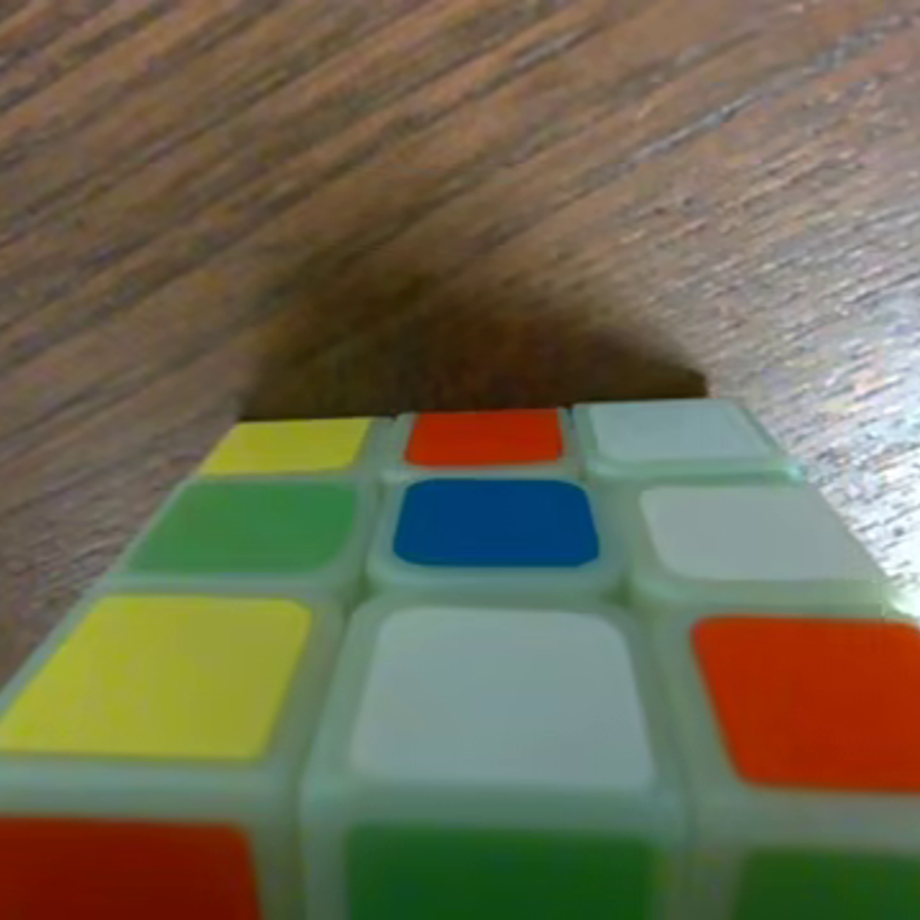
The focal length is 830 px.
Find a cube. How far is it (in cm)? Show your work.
Pixel: (489, 790)
Endpoints: (313, 757), (670, 757)
Apparent size = 670 - 313 = 357 px
Real size ≈ 2.1 cm
Distance from the camera = focal length · real size / apparent size = 830 · 2.1 / 357 = 4.9 cm
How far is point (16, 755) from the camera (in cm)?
4.8
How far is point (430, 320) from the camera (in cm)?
8.7
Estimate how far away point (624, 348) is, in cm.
8.9
